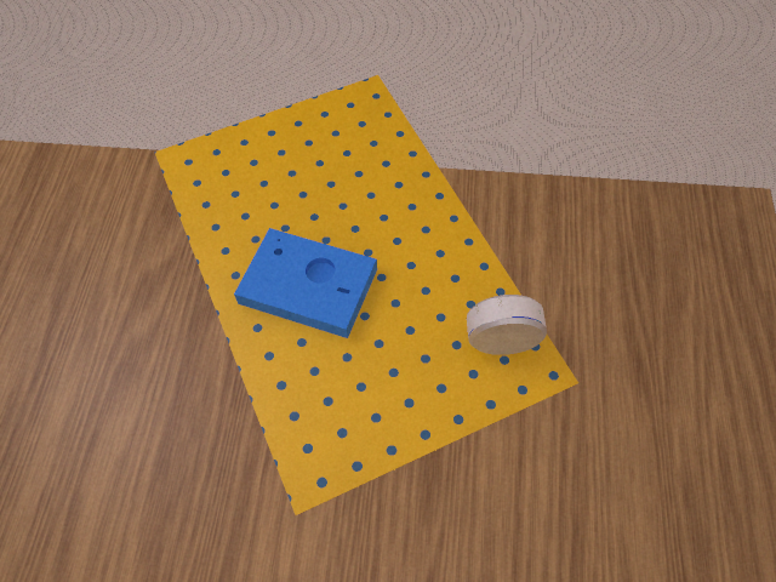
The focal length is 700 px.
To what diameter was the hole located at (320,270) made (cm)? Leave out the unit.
3.6

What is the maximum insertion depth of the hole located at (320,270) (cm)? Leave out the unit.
1.1

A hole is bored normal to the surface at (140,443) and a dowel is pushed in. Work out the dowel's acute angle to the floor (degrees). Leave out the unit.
90

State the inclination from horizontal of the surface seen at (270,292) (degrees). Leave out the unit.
0

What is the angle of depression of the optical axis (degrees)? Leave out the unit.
60

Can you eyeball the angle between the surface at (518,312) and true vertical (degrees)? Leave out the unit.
80

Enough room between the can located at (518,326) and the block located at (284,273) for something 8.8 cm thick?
Yes.

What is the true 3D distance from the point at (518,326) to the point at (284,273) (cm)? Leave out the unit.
28.5

